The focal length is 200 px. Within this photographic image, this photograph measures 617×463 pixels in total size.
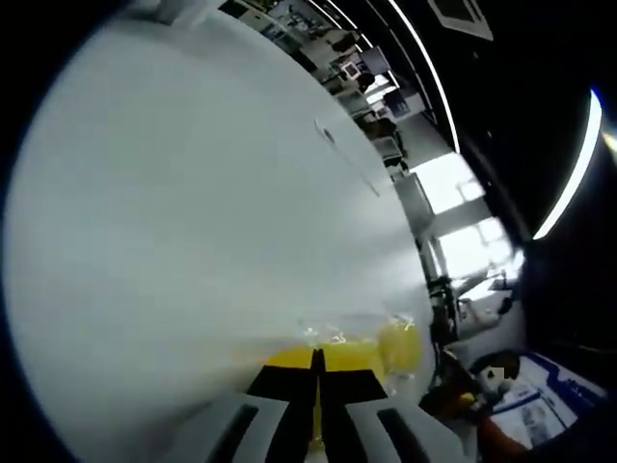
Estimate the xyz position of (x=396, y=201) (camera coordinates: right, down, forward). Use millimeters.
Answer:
(356, -233, 867)

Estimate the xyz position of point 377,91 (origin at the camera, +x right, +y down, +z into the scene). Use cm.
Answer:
(178.4, -489.6, 458.6)

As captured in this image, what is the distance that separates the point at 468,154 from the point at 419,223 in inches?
169.96

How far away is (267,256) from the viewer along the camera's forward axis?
15.5 cm

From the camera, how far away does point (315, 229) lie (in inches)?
8.87

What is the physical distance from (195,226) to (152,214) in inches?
1.20

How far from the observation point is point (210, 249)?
11.7cm

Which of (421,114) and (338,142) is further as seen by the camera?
(421,114)

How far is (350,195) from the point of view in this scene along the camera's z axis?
36.0 cm

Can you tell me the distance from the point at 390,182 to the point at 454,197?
14.724 feet

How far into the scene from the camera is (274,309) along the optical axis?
0.143m

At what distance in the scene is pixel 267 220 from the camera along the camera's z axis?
0.169 metres

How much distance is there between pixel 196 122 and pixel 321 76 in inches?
121.00

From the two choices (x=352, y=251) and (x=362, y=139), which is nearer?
(x=352, y=251)

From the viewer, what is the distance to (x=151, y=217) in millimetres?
88

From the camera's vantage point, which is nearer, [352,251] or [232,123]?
[232,123]

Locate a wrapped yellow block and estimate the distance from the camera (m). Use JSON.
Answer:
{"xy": [400, 344], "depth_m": 0.233}

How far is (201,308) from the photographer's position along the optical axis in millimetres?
100
